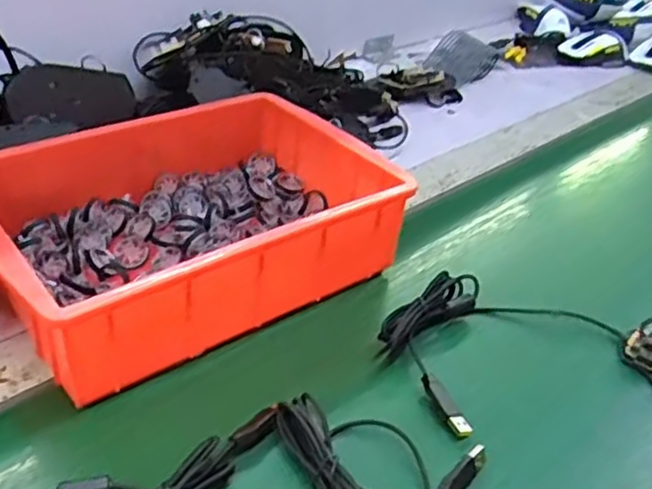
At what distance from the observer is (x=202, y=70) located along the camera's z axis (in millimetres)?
641

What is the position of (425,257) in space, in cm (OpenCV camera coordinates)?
(8.5, 1.1, 59.5)

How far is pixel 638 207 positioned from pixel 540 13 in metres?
0.46

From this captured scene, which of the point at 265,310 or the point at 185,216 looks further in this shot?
the point at 185,216

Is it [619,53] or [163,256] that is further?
[619,53]

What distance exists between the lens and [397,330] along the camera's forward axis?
47.9cm

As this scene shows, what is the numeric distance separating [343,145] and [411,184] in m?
0.08

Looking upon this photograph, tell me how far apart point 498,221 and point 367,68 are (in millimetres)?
340

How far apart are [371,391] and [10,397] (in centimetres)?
23.3

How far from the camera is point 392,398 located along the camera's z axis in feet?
1.53

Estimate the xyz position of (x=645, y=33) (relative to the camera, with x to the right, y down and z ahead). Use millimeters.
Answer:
(502, -332, 1106)

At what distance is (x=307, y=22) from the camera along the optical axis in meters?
1.47

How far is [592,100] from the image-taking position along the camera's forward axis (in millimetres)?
913

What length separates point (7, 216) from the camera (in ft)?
1.67

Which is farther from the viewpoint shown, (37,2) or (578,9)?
(37,2)

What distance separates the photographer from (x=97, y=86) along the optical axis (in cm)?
61.2

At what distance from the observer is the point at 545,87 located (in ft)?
3.03

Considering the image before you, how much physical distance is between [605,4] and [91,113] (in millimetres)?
928

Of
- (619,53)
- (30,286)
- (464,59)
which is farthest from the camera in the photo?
(619,53)

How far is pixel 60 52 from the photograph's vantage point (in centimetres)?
150.5

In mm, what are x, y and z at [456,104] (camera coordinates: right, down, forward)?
(163, -175, 873)

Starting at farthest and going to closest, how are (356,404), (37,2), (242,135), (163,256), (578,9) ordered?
1. (37,2)
2. (578,9)
3. (242,135)
4. (163,256)
5. (356,404)

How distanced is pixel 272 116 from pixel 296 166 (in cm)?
5.0
